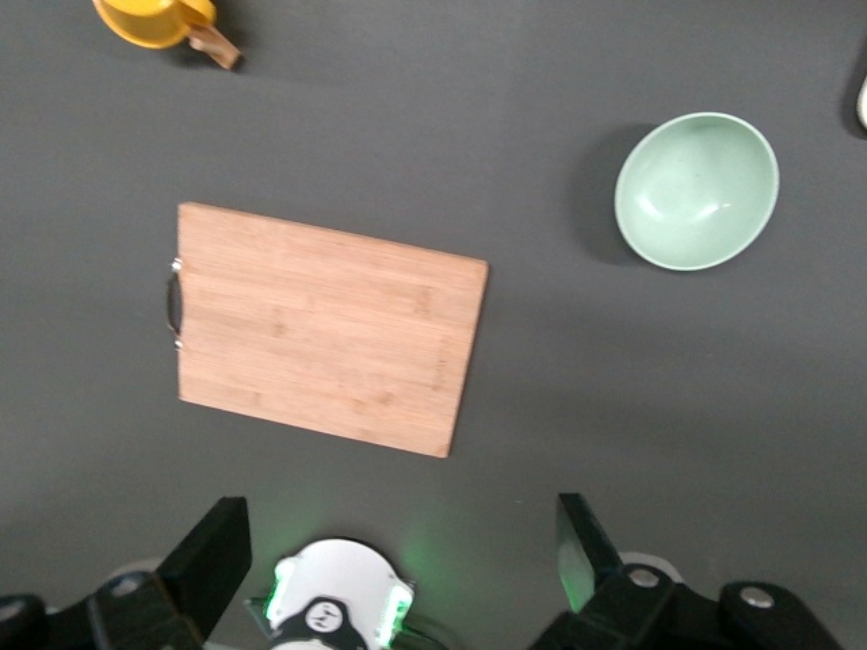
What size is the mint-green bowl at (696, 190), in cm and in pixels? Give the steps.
True size ≈ 13.4 cm
Opposite edges: (644, 138), (748, 242)
Size in pixels = √((748 - 644)² + (242 - 138)²) = 147 px
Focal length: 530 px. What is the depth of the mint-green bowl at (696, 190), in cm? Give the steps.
Distance = focal length · true size / size in pixels = 530 · 13.4 / 147 = 48.3 cm
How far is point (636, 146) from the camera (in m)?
0.50
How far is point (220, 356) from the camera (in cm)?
60.8
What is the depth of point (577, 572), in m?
0.13
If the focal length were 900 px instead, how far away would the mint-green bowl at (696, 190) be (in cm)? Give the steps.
Distance = focal length · true size / size in pixels = 900 · 13.4 / 147 = 82.0 cm
